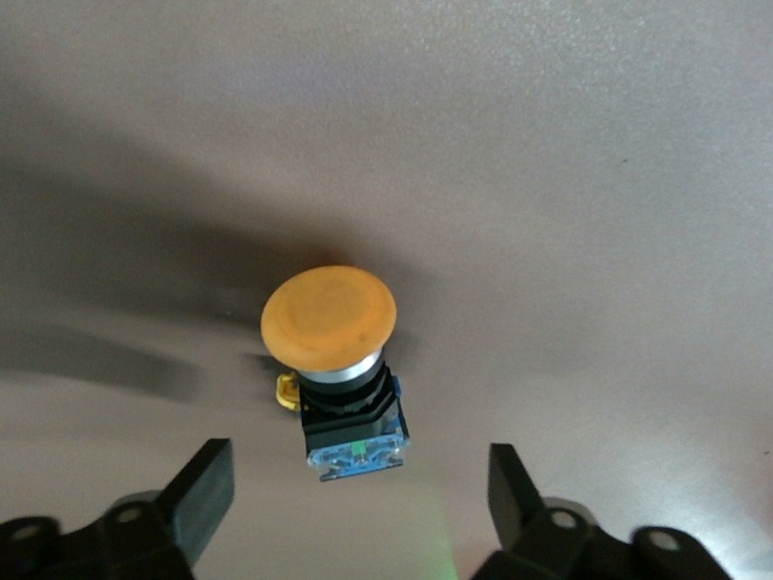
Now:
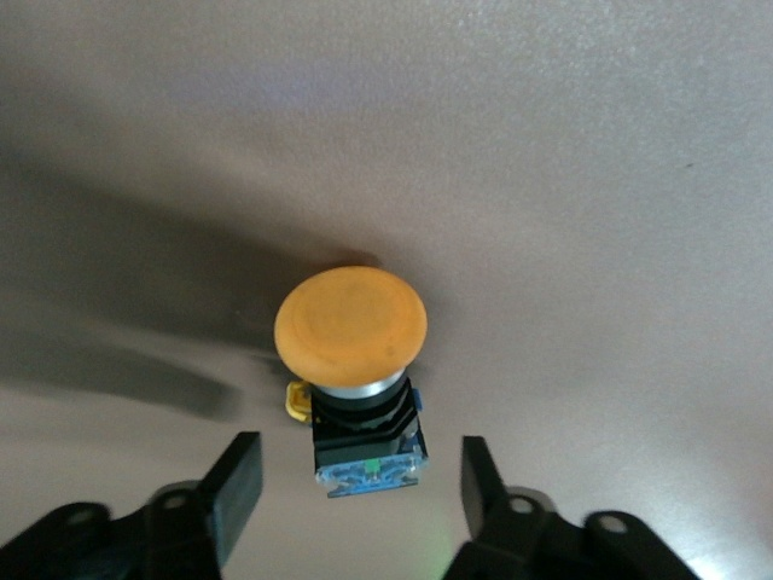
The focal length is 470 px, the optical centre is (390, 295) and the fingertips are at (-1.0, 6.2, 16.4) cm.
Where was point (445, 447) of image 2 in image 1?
[426, 429]
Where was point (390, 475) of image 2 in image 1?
[376, 456]
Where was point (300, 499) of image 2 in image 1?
[295, 485]
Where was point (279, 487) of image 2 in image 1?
[274, 475]
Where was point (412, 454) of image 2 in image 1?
[394, 436]
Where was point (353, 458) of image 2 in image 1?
[340, 441]
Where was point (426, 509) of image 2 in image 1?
[418, 491]
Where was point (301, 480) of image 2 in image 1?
[294, 465]
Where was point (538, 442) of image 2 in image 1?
[517, 425]
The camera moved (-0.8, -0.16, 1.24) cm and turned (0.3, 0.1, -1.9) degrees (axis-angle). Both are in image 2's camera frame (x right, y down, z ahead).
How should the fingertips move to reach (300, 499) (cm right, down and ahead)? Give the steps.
Match in image 1: (295, 485)
Lens distortion: small
With the camera's turn undone = (295, 485) rotated by (-0.3, -0.1, 1.9) degrees = (288, 485)
Disparity in y = 485 - 499 = -14 px
Pixels from centre = 485 - 295 = 190 px
Depth = (focal length · move down - pixels from centre · move ahead) / disparity = (470 · (-0.16) - 190 · 1.24) / (-14) = (-75.2 - 235.6) / (-14) = -310.8 / (-14) = 22.2 cm
Right of the camera = (x - centre x) · depth / focal length = (300 - 390) · 22.2 / 470 = -4.3 cm
Down from the camera = (y - centre y) · depth / focal length = (499 - 295) · 22.2 / 470 = 9.6 cm
From the fingertips = (right, down, depth) - fingertips = (-4.3, 9.6, 22.2) - (-1.0, 6.2, 16.4) = (-3.3, 3.4, 5.8) cm
Would closing now pinch that exact spot? no
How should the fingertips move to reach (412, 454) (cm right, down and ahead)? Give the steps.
Match in image 1: (394, 436)
Lens distortion: small
With the camera's turn undone = (394, 436) rotated by (-0.3, -0.1, 1.9) degrees = (388, 439)
Disparity in x = 388 - 412 = -24 px
Pixels from centre = 388 - 390 = -2 px
Depth = (focal length · move right - pixels from centre · move ahead) / disparity = (470 · (-0.8) - (-2) · 1.24) / (-24) = (-376 - (-2.48)) / (-24) = -373.52 / (-24) = 15.6 cm
Right of the camera = (x - centre x) · depth / focal length = (412 - 390) · 15.6 / 470 = 0.7 cm
Down from the camera = (y - centre y) · depth / focal length = (454 - 295) · 15.6 / 470 = 5.3 cm
From the fingertips = (right, down, depth) - fingertips = (0.7, 5.3, 15.6) - (-1.0, 6.2, 16.4) = (1.7, -0.9, -0.8) cm
Would closing now pinch that exact spot? yes
